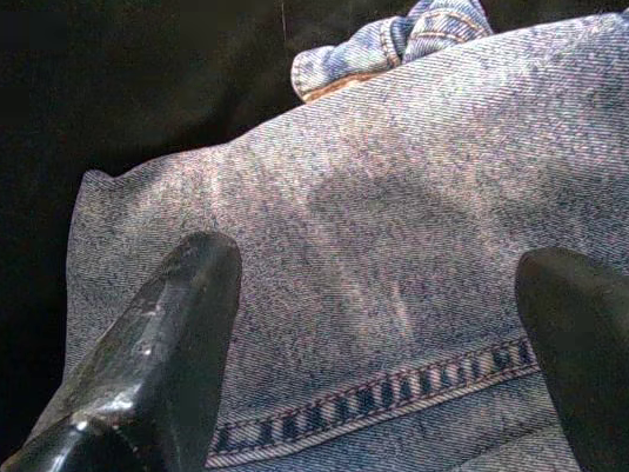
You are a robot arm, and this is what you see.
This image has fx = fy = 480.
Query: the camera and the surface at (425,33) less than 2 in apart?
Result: no
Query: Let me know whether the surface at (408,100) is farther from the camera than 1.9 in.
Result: yes
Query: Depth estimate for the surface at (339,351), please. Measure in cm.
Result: approximately 12.1 cm
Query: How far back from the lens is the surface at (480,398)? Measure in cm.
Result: approximately 11.4 cm
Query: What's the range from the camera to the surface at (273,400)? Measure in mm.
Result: approximately 127 mm
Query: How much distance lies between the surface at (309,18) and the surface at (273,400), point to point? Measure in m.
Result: approximately 0.099 m
